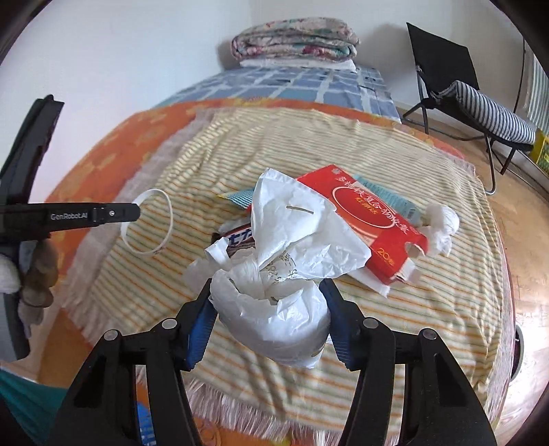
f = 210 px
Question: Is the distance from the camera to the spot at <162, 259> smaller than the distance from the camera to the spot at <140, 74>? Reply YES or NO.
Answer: YES

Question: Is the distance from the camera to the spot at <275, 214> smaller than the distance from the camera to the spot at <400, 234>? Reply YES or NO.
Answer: YES

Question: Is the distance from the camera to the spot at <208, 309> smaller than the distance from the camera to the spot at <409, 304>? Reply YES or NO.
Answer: YES

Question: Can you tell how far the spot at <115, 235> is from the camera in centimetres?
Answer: 23.7 centimetres

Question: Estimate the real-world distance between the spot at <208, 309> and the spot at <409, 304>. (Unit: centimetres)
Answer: 17.8 centimetres

